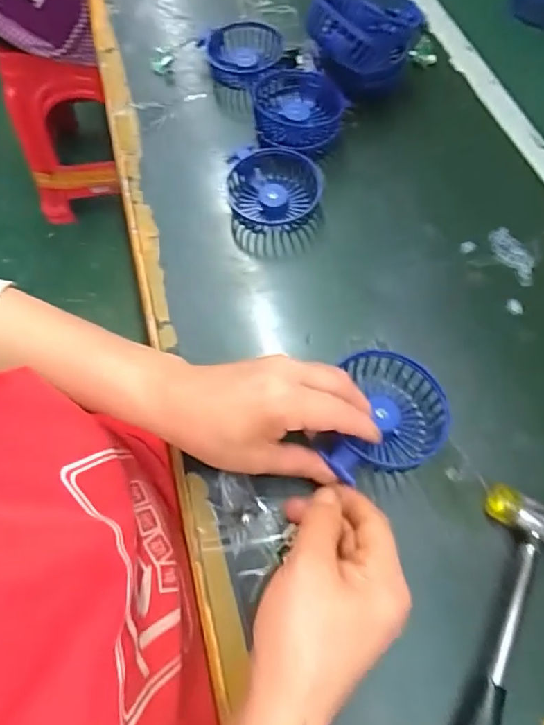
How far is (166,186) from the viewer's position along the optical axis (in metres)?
0.49

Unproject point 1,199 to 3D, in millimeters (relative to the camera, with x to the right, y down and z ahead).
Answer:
(-799, -489, 1386)

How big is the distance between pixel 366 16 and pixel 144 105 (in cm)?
25.1

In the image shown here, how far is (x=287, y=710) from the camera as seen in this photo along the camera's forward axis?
0.863 ft

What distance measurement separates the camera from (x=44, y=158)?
3.513ft

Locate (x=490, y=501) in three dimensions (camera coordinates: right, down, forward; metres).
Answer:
(0.154, 0.093, 0.371)

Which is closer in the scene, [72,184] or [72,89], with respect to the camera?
[72,89]

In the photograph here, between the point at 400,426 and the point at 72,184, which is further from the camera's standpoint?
the point at 72,184

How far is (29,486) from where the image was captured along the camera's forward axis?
274 mm

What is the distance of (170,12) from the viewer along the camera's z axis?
0.56 meters

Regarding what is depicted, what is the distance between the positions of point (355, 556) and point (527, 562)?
0.13m

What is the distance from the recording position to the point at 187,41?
524 millimetres

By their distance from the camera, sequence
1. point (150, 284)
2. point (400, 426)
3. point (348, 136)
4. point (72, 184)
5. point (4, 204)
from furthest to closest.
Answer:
point (4, 204)
point (72, 184)
point (348, 136)
point (150, 284)
point (400, 426)

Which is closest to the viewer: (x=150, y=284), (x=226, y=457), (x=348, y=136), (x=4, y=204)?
(x=226, y=457)

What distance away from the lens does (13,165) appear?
1.34 metres

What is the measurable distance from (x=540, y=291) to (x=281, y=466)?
27.8 cm

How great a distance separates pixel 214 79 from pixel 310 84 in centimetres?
12.6

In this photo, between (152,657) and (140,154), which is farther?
(140,154)

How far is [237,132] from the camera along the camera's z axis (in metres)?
0.50

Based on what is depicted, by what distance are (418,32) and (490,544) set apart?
46.5cm

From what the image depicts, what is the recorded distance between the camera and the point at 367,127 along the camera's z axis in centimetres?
48.9

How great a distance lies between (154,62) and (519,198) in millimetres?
421

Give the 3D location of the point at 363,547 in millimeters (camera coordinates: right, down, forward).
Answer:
(51, 101, 301)
